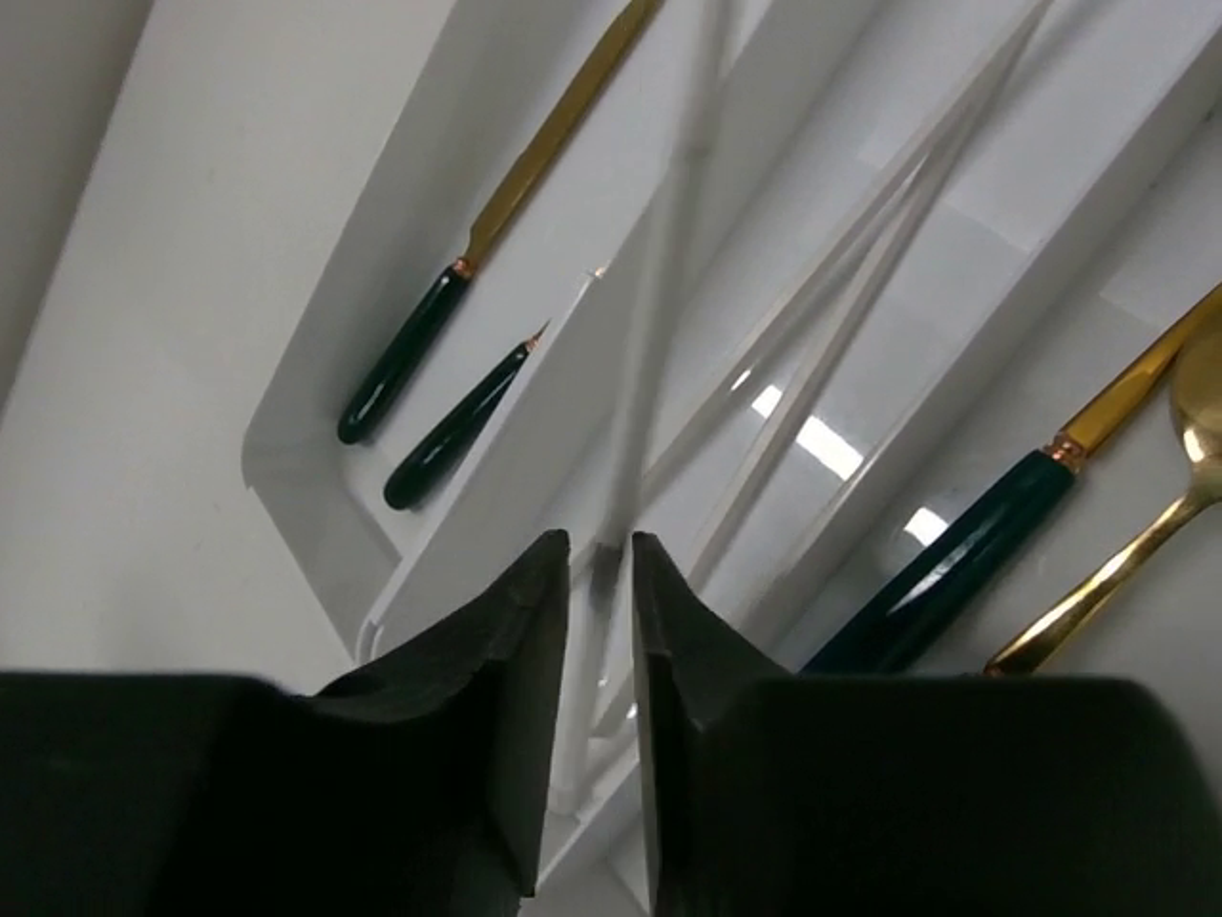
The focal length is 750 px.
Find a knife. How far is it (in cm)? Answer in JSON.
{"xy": [884, 639], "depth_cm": 16.0}
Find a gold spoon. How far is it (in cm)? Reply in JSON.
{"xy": [1054, 639], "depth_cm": 14.5}
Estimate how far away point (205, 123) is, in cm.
40.3
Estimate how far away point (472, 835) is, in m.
0.06
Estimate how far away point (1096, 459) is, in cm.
14.8
